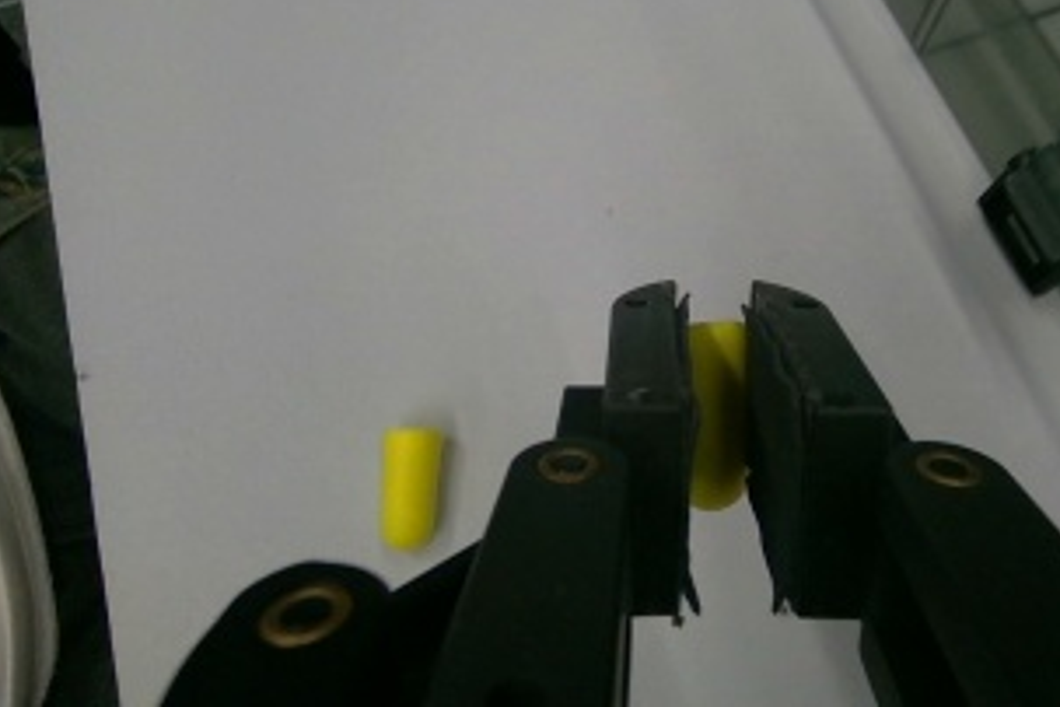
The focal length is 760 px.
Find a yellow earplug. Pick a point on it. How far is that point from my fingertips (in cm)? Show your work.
Where the fingertips would meet: at (695, 331), depth ≈ 11.2 cm
Yellow earplug: at (718, 400), depth ≈ 8.8 cm
Ahead = object depth − fingertip depth = 8.8 − 11.2 = -2.4 cm
Right of the fingertips ≈ 0.1 cm
Down from the fingertips ≈ 0.7 cm
Straight-line distance = √(ahead² + right² + down²) = √((-2.4)² + 0.1² + 0.7²) = 2.5 cm
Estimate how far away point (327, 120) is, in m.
0.20
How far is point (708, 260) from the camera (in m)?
0.18
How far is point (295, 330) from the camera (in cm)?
18.1
